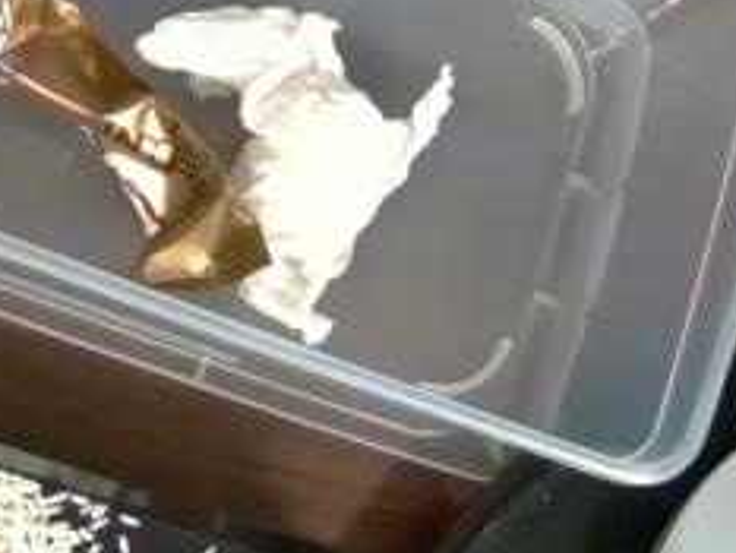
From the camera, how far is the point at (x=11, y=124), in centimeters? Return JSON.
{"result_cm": 32.8}
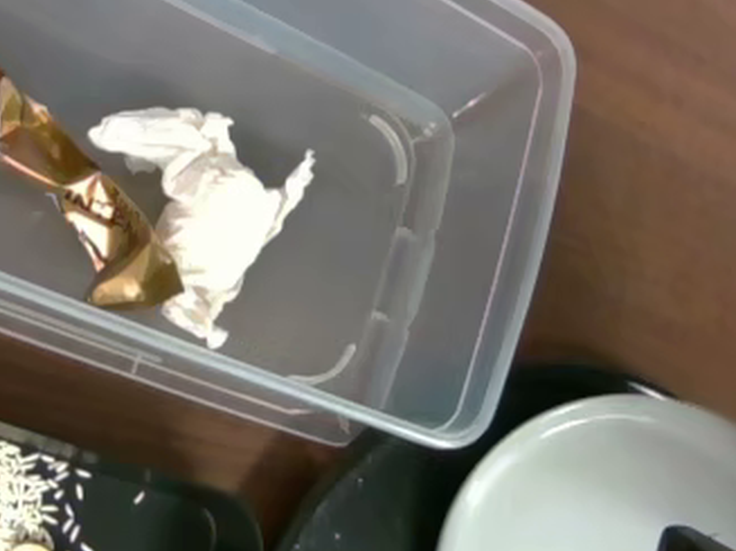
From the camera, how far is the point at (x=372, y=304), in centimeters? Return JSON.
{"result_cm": 37.3}
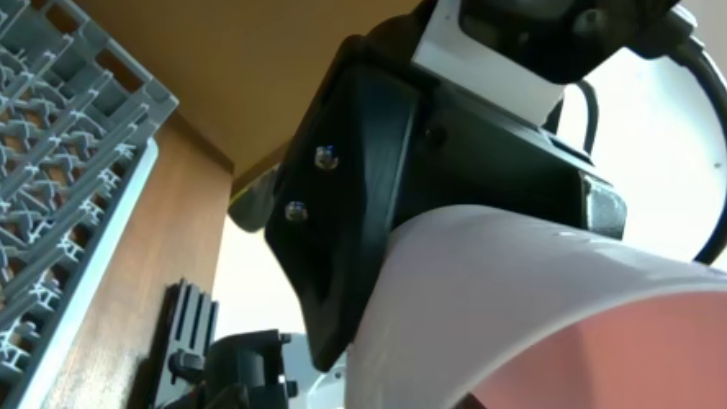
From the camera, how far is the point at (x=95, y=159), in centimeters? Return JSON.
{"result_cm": 59.6}
